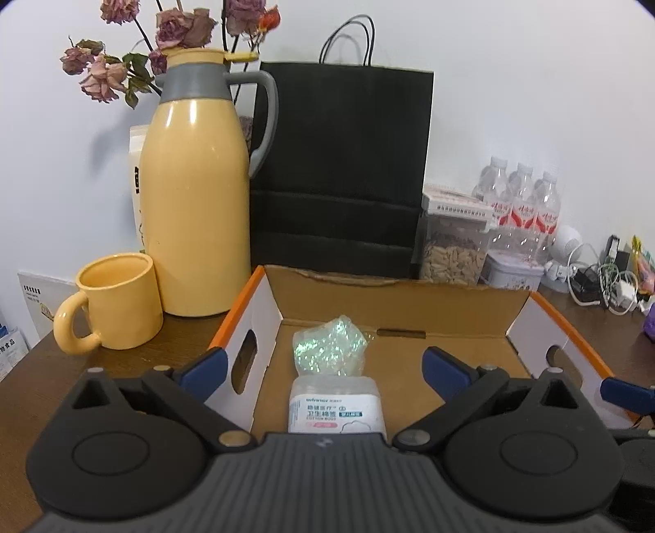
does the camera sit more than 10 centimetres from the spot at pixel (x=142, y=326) Yes
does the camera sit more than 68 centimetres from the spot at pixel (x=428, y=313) No
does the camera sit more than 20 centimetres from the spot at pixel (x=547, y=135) Yes
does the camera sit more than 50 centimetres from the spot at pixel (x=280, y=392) No
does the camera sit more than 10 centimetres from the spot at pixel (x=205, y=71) Yes
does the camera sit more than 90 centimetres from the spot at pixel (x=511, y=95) No
